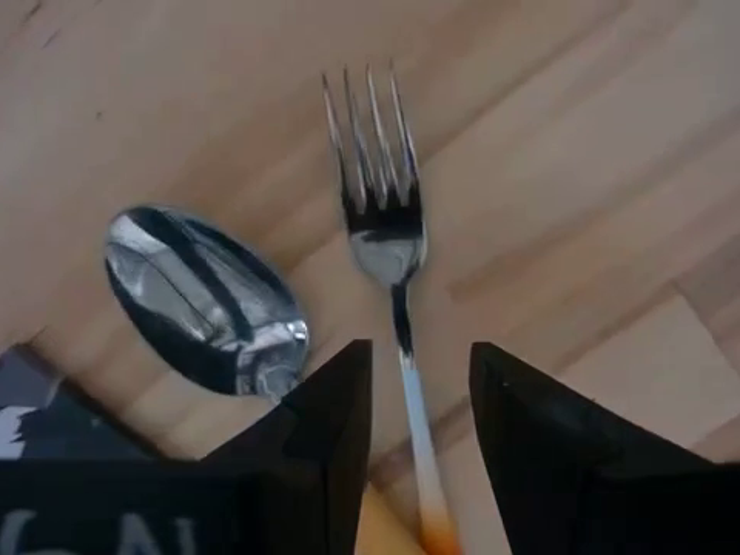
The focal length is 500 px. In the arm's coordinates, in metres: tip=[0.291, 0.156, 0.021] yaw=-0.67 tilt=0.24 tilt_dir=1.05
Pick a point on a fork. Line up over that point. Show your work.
Fork: pixel (387, 262)
Spot straight below the gripper: (423, 339)
Offset right in the image ≈ -0.010 m
Offset up in the image ≈ 0.022 m
Image right, in the arm's axes = (cos(yaw), sin(yaw)) = (cos(-0.67), sin(-0.67)) = (0.784, -0.621)
Image up, in the arm's axes = (-sin(yaw), cos(yaw)) = (0.621, 0.784)
Move = offset right × image right + offset up × image up = -0.010 × (0.784, -0.621) + 0.022 × (0.621, 0.784) = (0.006, 0.023) m
Goal = tip + move = (0.291, 0.156) + (0.006, 0.023) = (0.297, 0.179) m
Distance to move = √(0.006² + 0.023²) = 0.024 m
Lined up before the move (within 0.02 m)? 0.024 ≥ 0.02, so no
